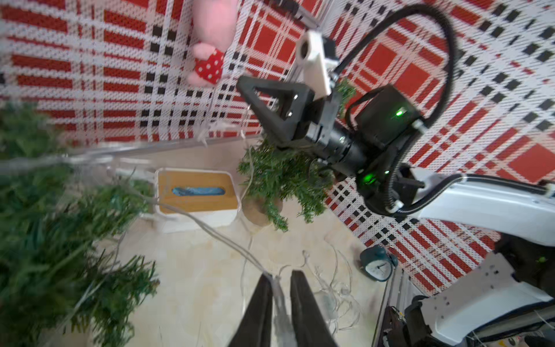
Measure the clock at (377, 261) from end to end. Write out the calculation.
Real size ≈ 9.7 cm
Edge pixels: (366, 275), (386, 250)
Size in the image = √((386 − 366)² + (275 − 250)²) = 32 px
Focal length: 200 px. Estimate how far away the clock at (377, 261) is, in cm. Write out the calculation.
Distance from the camera = focal length × real size / size in the image = 200 × 9.7 / 32 = 60.6 cm
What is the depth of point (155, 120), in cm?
56.4
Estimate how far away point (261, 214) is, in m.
0.514
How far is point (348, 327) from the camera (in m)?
0.466
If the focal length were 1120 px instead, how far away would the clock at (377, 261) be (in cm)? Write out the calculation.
Distance from the camera = focal length × real size / size in the image = 1120 × 9.7 / 32 = 339.5 cm
